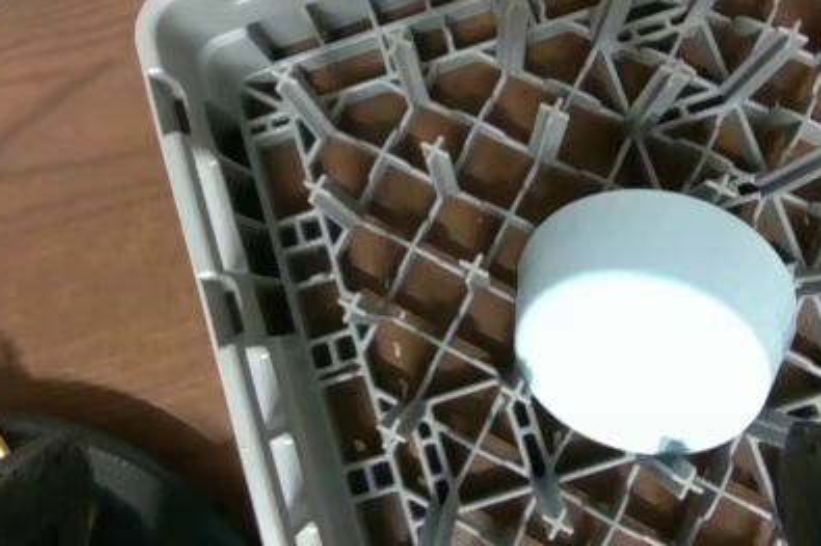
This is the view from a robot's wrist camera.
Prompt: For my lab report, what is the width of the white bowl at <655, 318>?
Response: 10.5 centimeters

